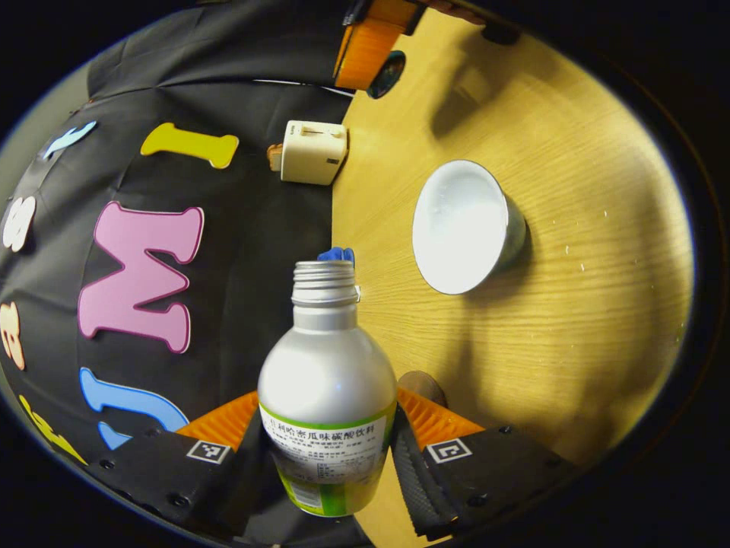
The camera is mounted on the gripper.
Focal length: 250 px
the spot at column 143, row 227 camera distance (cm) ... 39
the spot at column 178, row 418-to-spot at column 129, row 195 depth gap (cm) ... 5
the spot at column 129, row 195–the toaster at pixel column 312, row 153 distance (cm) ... 51
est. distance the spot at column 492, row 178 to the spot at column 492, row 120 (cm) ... 10
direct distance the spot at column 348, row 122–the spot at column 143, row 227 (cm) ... 63
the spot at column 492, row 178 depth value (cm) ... 10
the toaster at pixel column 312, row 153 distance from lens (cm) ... 52
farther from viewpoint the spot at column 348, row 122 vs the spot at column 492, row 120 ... spot at column 348, row 122
